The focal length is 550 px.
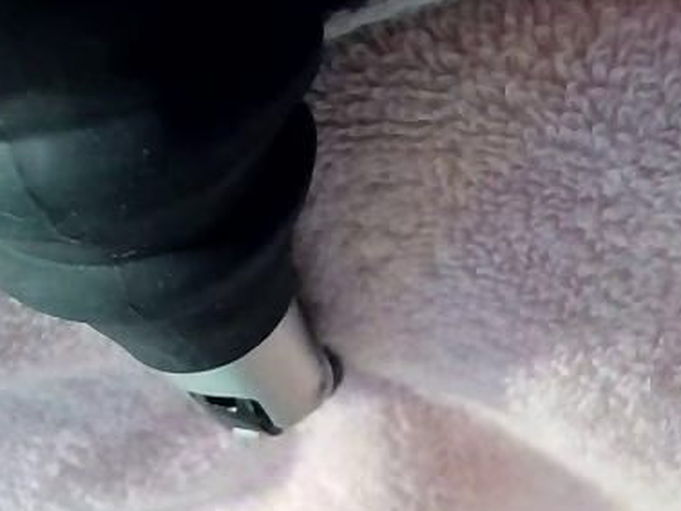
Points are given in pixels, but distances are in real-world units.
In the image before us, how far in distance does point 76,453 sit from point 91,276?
0.194ft

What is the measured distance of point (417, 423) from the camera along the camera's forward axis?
0.332 ft

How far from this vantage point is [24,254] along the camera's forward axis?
0.205 feet

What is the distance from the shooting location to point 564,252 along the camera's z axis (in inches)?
3.01

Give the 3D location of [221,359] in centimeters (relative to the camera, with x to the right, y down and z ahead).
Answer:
(-1.6, 1.4, 7.2)

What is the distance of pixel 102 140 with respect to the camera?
0.053 m

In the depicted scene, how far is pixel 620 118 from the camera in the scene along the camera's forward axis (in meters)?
0.069

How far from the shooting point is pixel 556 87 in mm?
69

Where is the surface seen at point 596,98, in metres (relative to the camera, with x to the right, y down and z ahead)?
(0.033, -0.020, 0.069)

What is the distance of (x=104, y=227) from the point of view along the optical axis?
5.8cm

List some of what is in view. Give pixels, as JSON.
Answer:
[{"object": "towel", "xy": [625, 202]}]

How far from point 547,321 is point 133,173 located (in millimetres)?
61

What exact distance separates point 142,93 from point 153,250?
0.057 ft

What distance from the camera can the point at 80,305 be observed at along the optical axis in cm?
6.3
